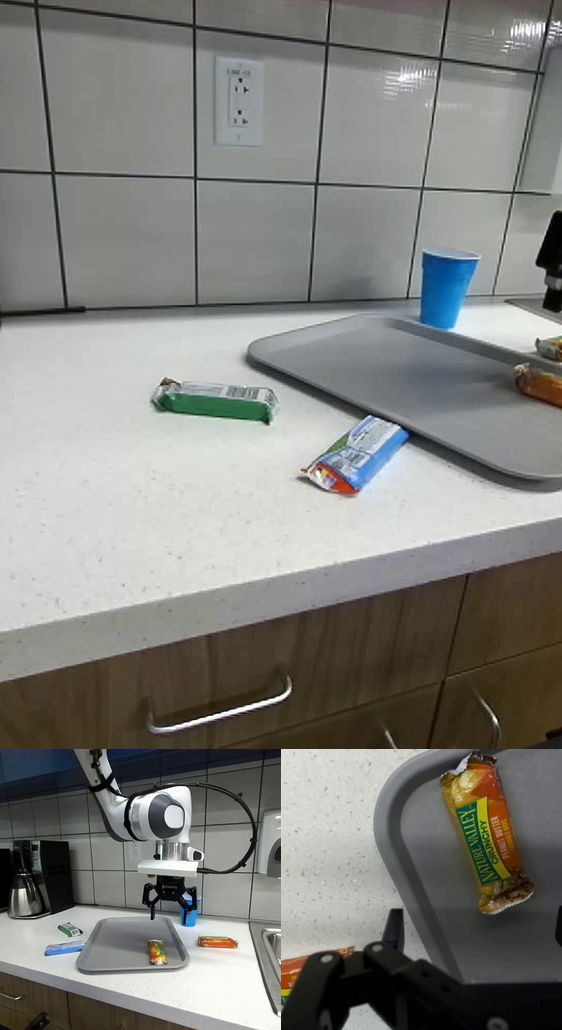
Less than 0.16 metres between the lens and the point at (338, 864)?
nope
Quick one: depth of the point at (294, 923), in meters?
about 0.269 metres
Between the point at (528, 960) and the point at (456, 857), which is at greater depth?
the point at (528, 960)
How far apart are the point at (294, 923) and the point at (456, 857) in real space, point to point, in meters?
about 0.162 metres
